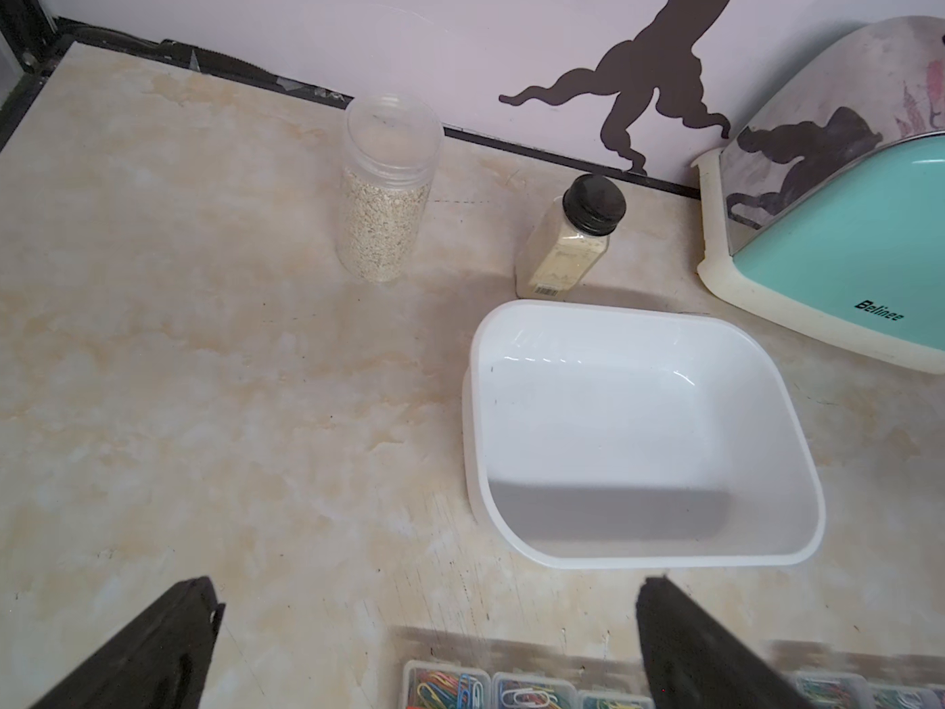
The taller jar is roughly 5.9 cm across.
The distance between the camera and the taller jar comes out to 29.1 cm.
